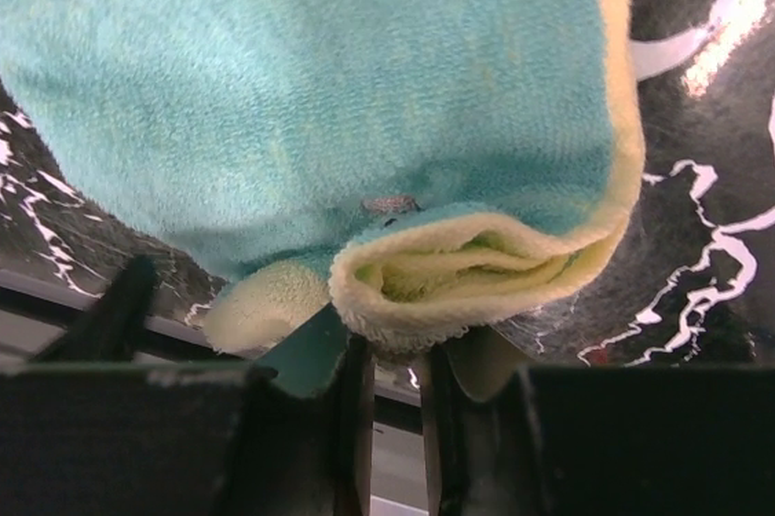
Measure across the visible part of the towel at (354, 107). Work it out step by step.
Actual size ~ 13.9 cm
Edge pixels: (22, 107), (636, 107)
Apparent size = 636 - 22 = 614 px
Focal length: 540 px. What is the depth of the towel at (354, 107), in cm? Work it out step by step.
Depth = focal length * actual size / apparent size = 540 * 13.9 / 614 = 12.2 cm
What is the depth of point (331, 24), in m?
0.11
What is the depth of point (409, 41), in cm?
10.9
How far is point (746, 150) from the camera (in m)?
0.12
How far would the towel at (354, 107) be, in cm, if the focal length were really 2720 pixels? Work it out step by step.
Depth = focal length * actual size / apparent size = 2720 * 13.9 / 614 = 61.6 cm
